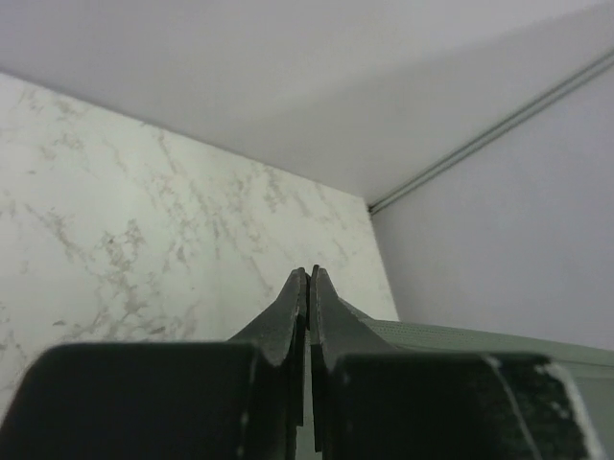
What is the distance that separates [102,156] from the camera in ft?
2.051

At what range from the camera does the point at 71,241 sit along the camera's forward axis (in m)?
0.533

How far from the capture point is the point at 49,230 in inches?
20.44

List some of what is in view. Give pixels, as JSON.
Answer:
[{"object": "cloth", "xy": [479, 340]}]

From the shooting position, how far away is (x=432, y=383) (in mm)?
32

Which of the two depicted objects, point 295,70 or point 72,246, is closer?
point 72,246

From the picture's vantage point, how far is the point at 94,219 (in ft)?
1.865

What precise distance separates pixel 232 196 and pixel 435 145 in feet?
1.762

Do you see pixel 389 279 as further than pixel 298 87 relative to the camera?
Yes

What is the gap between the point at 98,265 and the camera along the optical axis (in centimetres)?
54.3

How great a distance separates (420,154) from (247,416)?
1.022 meters

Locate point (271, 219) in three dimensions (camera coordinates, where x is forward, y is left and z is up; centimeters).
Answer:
(83.0, 9.1, 2.5)

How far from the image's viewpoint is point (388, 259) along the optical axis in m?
1.120

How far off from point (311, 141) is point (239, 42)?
0.295 m

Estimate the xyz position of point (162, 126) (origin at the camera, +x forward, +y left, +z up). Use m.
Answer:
(0.738, 0.296, 0.209)

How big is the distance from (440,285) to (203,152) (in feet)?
2.204

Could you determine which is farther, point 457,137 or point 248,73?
point 457,137

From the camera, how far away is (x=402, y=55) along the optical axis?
695 mm
